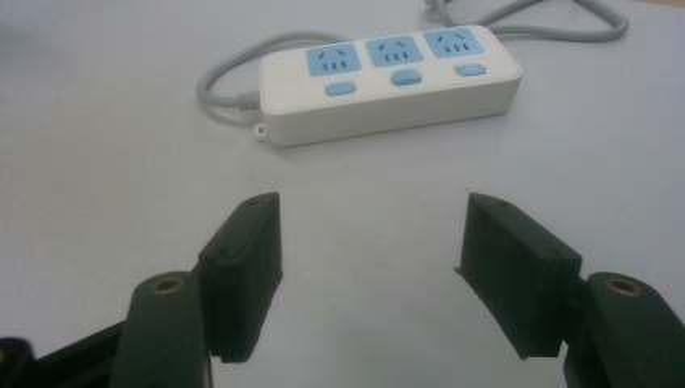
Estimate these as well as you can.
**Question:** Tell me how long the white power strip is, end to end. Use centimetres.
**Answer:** 16.4 centimeters

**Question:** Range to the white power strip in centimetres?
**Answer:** 21.7 centimeters

